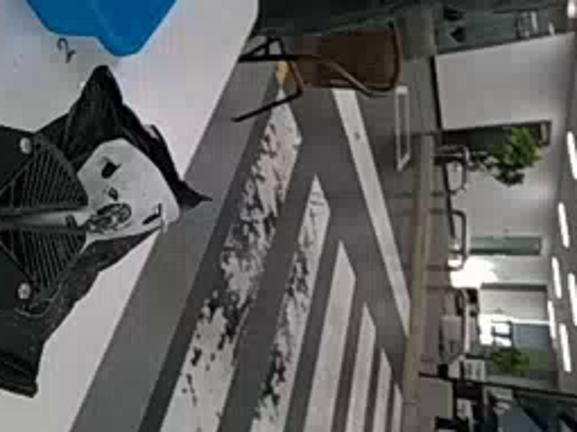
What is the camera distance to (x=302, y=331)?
300.1 centimetres

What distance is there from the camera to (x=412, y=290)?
273.46 inches

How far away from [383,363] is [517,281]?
6.013 meters

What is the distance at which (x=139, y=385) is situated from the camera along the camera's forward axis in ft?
5.185

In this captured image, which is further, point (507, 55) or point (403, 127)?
point (507, 55)

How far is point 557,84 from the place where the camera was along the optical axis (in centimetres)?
917.0

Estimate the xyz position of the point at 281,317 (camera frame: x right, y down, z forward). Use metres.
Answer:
(-0.045, 0.560, 2.711)

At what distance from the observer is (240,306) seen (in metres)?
2.276

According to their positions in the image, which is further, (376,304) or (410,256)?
(410,256)

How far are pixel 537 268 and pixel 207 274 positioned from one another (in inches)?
369.43

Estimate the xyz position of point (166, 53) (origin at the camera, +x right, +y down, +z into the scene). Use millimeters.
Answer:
(-133, -176, 519)

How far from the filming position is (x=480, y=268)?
33.336 feet

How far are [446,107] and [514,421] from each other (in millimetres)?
6080

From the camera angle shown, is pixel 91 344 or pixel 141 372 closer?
pixel 91 344

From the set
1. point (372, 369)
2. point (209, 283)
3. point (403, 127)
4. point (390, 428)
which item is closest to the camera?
point (209, 283)

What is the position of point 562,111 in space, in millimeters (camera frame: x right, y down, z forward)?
(4853, -1864, 9268)

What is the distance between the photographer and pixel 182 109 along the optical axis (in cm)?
54.3

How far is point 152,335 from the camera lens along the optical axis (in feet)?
5.440

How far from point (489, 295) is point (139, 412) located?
32.072 feet

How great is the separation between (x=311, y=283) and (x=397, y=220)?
10.716ft

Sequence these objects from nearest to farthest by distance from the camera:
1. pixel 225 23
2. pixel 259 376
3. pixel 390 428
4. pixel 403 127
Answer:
pixel 225 23, pixel 259 376, pixel 390 428, pixel 403 127

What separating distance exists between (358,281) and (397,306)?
1807mm

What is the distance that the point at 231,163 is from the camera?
88.68 inches
